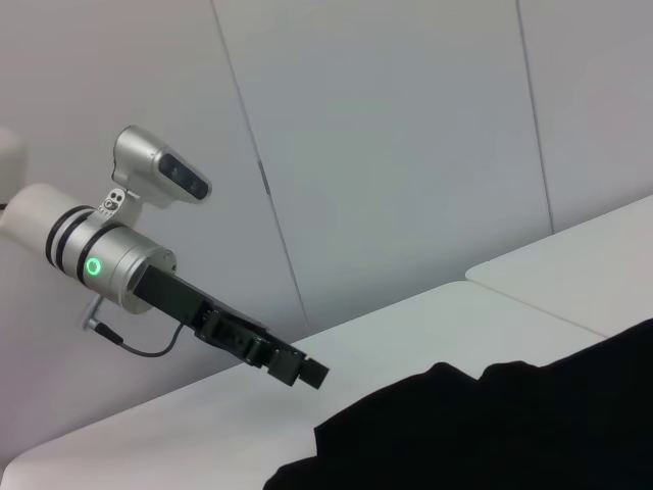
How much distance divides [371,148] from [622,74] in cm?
38.7

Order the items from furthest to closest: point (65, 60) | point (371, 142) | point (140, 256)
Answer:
1. point (371, 142)
2. point (65, 60)
3. point (140, 256)

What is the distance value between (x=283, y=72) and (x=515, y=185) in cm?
36.8

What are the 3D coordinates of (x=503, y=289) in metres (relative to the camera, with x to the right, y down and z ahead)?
(0.210, 0.052, 0.763)

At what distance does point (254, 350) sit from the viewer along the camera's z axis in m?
0.470

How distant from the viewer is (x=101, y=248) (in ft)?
1.568

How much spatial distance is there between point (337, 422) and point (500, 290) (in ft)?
1.034

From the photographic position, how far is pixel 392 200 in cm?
83.8

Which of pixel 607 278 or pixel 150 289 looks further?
pixel 607 278

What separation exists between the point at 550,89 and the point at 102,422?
716 mm

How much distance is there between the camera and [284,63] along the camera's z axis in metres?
0.754

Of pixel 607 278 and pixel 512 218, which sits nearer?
pixel 607 278

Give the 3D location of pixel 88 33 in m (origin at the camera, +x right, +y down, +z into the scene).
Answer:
(-0.268, -0.234, 0.684)

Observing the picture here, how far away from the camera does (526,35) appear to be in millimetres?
833

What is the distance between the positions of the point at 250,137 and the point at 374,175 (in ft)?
0.566

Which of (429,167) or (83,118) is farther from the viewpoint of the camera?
(429,167)

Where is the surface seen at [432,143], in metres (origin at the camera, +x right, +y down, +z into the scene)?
(0.134, -0.140, 0.834)

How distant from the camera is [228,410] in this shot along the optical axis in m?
0.647

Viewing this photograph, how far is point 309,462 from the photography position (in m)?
0.502

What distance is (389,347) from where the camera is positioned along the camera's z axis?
0.689m

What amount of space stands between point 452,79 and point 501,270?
0.855ft

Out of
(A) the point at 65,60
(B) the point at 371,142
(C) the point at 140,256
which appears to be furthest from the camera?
(B) the point at 371,142

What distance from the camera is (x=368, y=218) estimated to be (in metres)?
0.836
